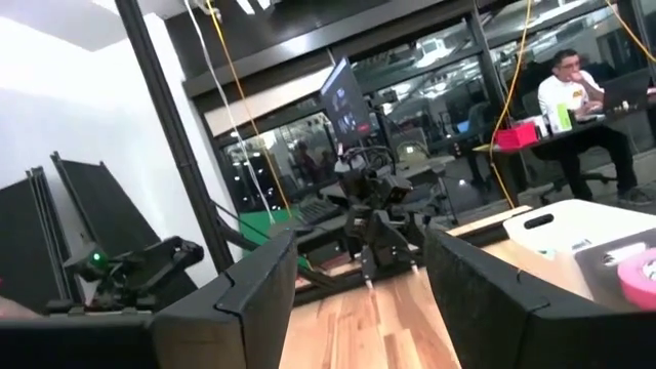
**in gripper frame, up/down to the pink tape roll? Answer in a sentence.**
Moving 15.4 cm down aligns it.

**Forward distance along the gripper's axis, fingertips to the pink tape roll? Tell me briefly.**
20.5 cm or so.

**need to line the fingers up with the pink tape roll, which way, left or right? Answer in a sentence.**
That's right.

